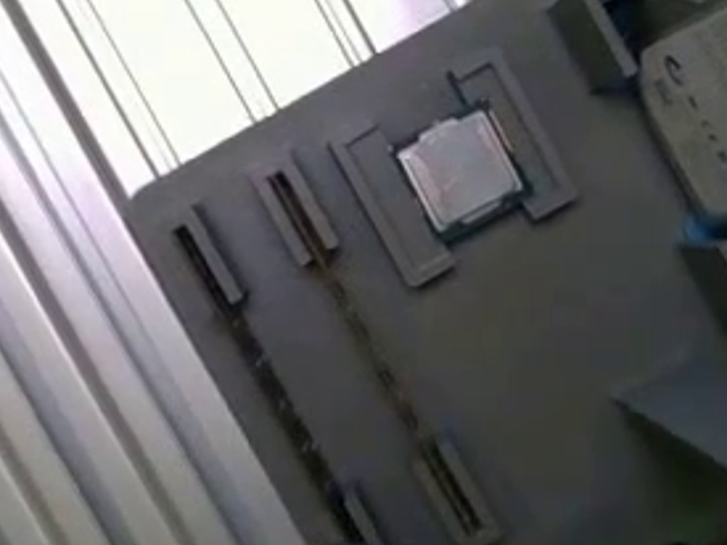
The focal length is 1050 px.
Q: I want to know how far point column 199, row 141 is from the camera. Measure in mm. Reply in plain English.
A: 361 millimeters.
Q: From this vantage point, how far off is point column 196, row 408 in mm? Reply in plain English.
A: Its depth is about 367 millimeters.
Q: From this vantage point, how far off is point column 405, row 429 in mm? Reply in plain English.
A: About 363 millimeters from the camera.
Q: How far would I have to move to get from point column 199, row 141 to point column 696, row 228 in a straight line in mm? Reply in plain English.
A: Straight line: 173 millimeters.
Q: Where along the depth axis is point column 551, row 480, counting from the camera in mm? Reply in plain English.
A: It's about 368 millimeters away.
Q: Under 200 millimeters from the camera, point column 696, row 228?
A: No.
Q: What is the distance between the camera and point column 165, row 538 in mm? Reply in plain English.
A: About 368 millimeters from the camera.
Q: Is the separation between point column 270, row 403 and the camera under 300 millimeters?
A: No.
